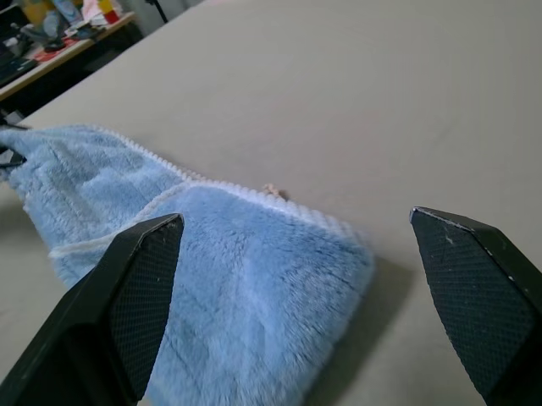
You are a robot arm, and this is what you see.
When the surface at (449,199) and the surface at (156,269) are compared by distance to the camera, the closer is the surface at (156,269).
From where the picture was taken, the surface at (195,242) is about 18.4 cm away.
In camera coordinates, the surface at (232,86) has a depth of 36.5 cm.
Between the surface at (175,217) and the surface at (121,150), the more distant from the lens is the surface at (121,150).
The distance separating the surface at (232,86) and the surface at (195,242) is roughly 23.4 cm.
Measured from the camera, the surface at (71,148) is 27.8 cm away.
